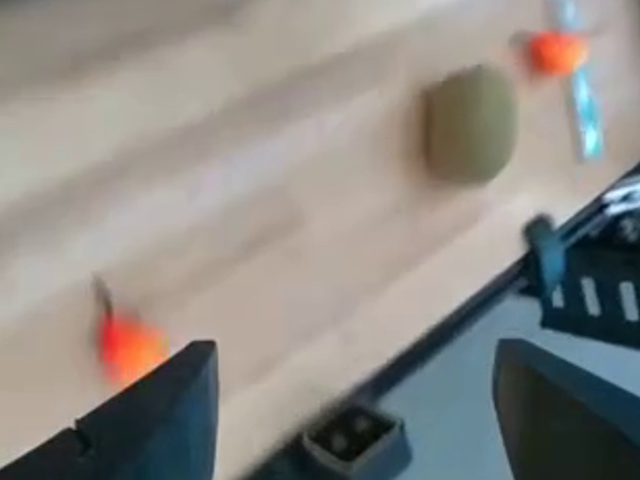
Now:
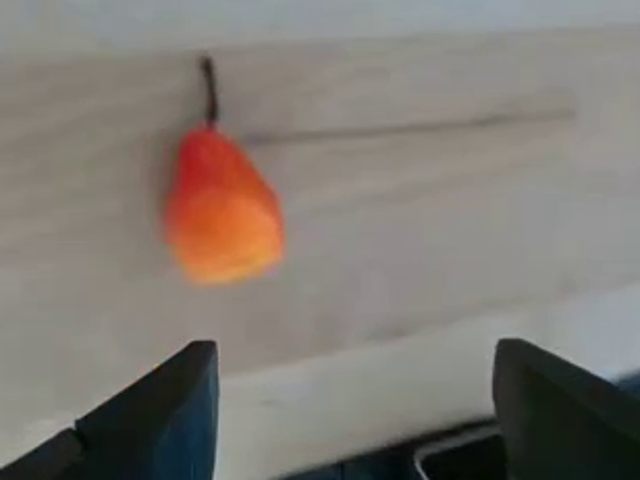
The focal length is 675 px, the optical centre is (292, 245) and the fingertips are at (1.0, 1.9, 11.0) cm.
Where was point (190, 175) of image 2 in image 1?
[110, 337]
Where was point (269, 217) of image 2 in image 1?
[158, 336]
